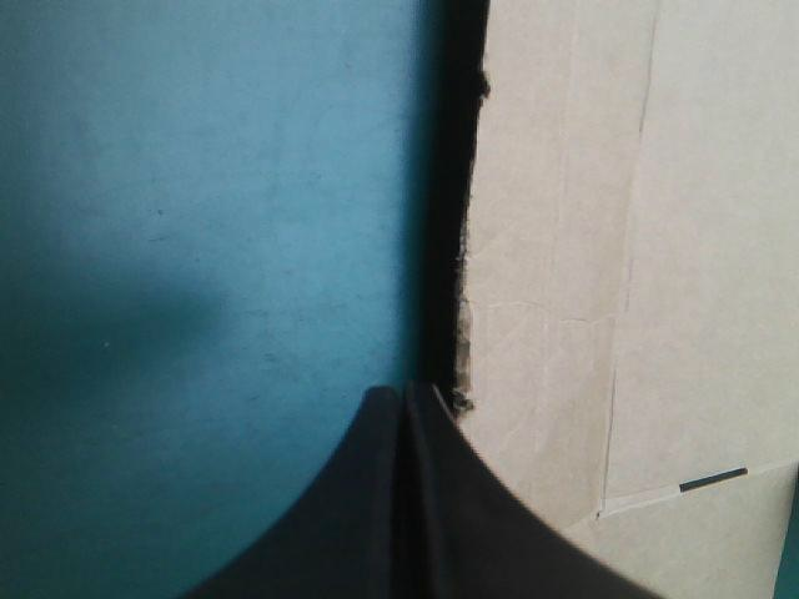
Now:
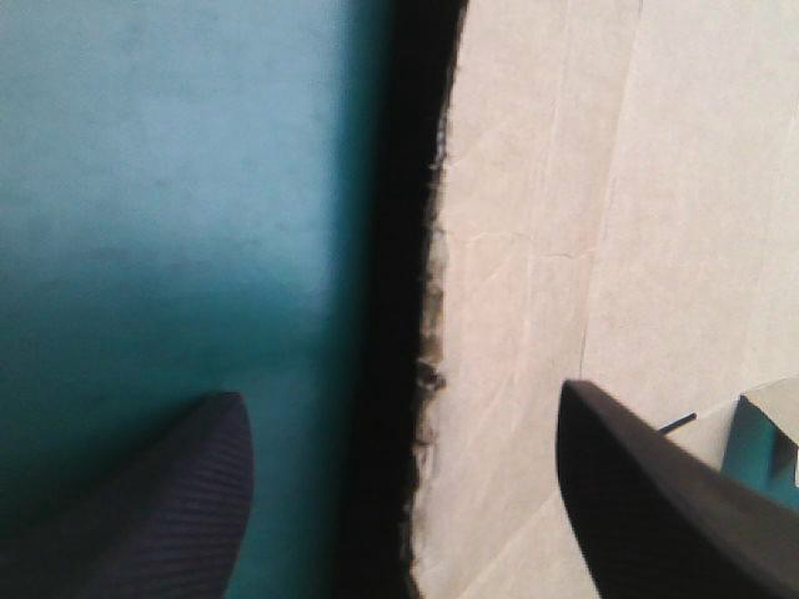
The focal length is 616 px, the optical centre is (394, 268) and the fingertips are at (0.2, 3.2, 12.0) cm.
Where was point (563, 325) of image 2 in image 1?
[583, 374]
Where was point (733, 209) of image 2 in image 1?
[769, 281]
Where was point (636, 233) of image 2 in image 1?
[659, 303]
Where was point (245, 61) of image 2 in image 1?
[337, 199]
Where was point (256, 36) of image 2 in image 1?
[343, 184]
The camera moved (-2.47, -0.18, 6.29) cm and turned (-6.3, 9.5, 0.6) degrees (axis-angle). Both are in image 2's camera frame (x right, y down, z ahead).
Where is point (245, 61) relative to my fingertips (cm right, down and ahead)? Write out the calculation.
Same point in image 1: (337, 199)
Lens distortion: small
Corrected for the turn = (337, 199) rotated by (6.3, -9.5, -0.6) degrees = (228, 127)
Parallax in y = 127 - 61 = 66 px
Pixels from centre = 127 - 268 = -141 px
Depth = (focal length · move down - pixels from centre · move ahead) / parallax = (616 · (-0.18) - (-141) · 6.29) / 66 = (-110.88 - (-886.89)) / 66 = 776.01 / 66 = 11.8 cm
Right of the camera = (x - centre x) · depth / focal length = (245 - 394) · 11.8 / 616 = -2.9 cm
Down from the camera = (y - centre y) · depth / focal length = (61 - 268) · 11.8 / 616 = -4.0 cm
Offset = (right, down, depth) - fingertips = (-2.9, -4.0, 11.8) - (0.2, 3.2, 12.0) = (-3.1, -7.2, -0.2) cm
Would closing now pinch that exact spot? no
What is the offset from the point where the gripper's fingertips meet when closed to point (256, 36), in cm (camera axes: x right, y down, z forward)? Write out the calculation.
Same point in image 1: (343, 184)
Lens distortion: small
Corrected for the turn = (343, 184) rotated by (6.3, -9.5, -0.6) degrees = (234, 111)
Parallax in y = 111 - 36 = 75 px
Pixels from centre = 111 - 268 = -157 px
Depth = (focal length · move down - pixels from centre · move ahead) / parallax = (616 · (-0.18) - (-157) · 6.29) / 75 = (-110.88 - (-987.53)) / 75 = 876.65 / 75 = 11.7 cm
Right of the camera = (x - centre x) · depth / focal length = (256 - 394) · 11.7 / 616 = -2.6 cm
Down from the camera = (y - centre y) · depth / focal length = (36 - 268) · 11.7 / 616 = -4.4 cm
Offset = (right, down, depth) - fingertips = (-2.6, -4.4, 11.7) - (0.2, 3.2, 12.0) = (-2.8, -7.6, -0.3) cm
Would closing now pinch that exact spot? no
